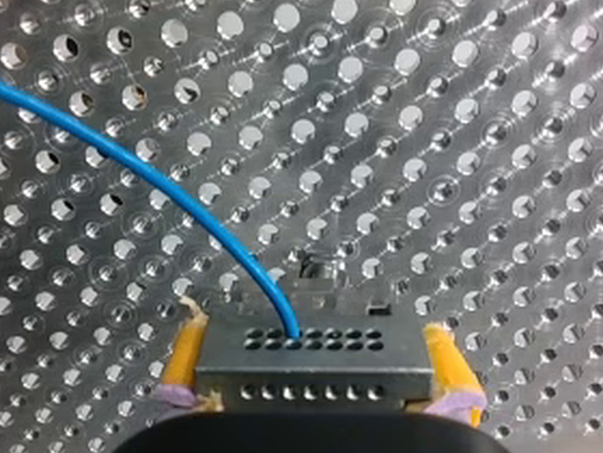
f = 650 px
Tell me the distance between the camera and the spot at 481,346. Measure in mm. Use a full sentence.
In camera coordinates, the spot at 481,346 has a depth of 278 mm.

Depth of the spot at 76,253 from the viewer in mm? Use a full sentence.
From the lens, the spot at 76,253 is about 271 mm away.

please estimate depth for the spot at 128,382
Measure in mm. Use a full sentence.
Along the camera's viewing axis, the spot at 128,382 is 295 mm out.

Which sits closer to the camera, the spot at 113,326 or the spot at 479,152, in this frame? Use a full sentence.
Between the spot at 113,326 and the spot at 479,152, the one closer to the camera is the spot at 479,152.

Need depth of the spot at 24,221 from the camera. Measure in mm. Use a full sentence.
The spot at 24,221 appears at a camera distance of 264 mm.

